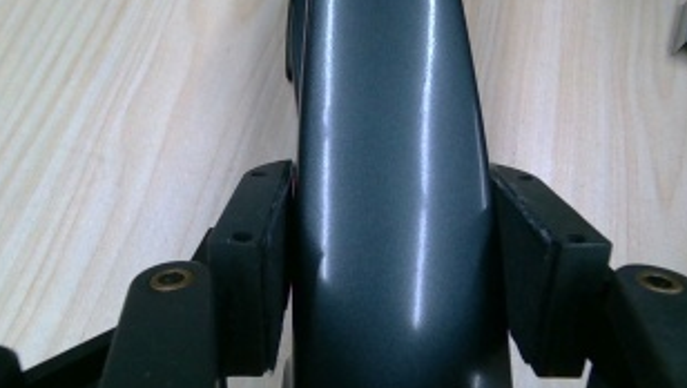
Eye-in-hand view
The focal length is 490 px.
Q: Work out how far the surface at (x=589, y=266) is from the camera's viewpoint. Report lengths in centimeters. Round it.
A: I'd estimate 7 centimeters.
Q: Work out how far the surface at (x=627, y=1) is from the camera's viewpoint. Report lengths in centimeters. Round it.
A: I'd estimate 22 centimeters.
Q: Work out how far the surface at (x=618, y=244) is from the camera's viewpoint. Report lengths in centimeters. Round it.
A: I'd estimate 17 centimeters.
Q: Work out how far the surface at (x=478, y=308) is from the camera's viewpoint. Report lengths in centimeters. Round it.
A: I'd estimate 9 centimeters.
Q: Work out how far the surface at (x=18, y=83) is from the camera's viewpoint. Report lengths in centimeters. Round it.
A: I'd estimate 19 centimeters.
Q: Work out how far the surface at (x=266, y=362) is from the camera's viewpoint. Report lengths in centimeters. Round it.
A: I'd estimate 8 centimeters.
